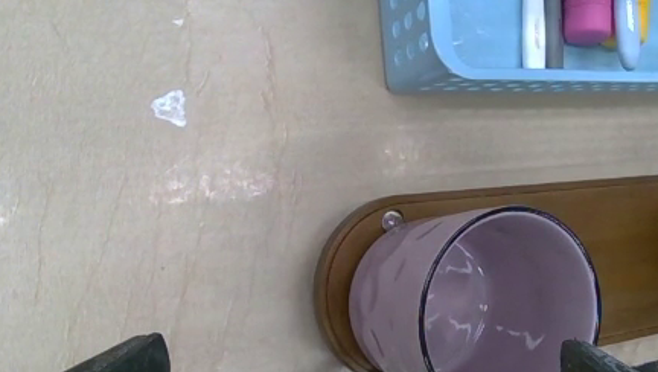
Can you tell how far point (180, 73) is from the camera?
Approximately 13.1 in.

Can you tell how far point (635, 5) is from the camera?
Approximately 15.2 in.

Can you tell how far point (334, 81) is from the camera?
Approximately 14.1 in.

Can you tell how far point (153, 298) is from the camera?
Approximately 12.7 in.

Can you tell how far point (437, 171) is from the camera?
Approximately 14.8 in.

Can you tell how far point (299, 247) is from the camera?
Approximately 13.6 in.

